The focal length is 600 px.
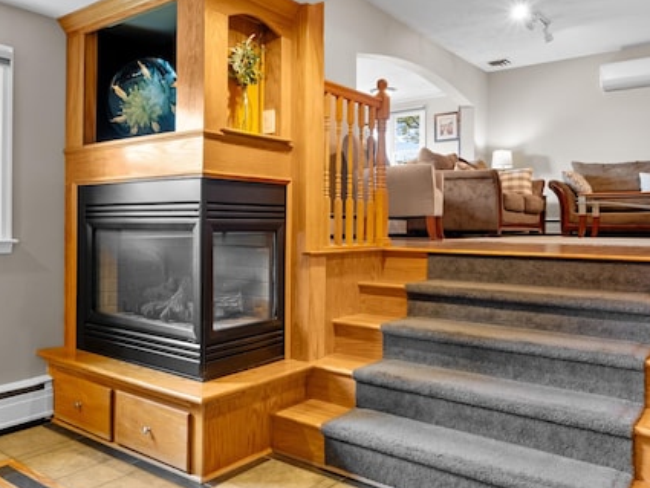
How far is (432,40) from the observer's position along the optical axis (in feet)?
21.1

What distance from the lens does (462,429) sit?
2587 mm

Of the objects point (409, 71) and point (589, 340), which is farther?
point (409, 71)

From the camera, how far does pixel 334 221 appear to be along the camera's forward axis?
3246 millimetres

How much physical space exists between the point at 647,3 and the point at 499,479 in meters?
5.21

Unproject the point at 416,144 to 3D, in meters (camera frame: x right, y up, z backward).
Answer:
(1.29, 1.42, -8.75)

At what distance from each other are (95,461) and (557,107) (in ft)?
23.2

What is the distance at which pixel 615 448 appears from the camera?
2.26m

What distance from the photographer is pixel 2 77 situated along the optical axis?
9.42 ft

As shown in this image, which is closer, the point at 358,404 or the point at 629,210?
the point at 358,404

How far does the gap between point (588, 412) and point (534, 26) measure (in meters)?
4.85

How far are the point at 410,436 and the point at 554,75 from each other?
6.59 metres

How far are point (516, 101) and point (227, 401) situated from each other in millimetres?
6780

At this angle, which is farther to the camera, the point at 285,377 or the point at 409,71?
the point at 409,71

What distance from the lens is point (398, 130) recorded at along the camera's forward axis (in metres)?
8.91

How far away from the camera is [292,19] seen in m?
2.99

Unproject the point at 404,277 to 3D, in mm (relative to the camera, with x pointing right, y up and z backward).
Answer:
(439, -187, -3484)

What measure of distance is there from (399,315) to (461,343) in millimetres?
515

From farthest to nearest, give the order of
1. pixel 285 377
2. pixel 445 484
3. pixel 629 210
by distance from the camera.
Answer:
pixel 629 210 → pixel 285 377 → pixel 445 484

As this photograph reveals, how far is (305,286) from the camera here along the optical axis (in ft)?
9.86

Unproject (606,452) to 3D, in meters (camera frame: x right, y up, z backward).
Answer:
(0.98, -0.73, -2.28)

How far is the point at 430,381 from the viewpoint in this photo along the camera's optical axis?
267cm

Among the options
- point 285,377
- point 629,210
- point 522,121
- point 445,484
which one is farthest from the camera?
point 522,121
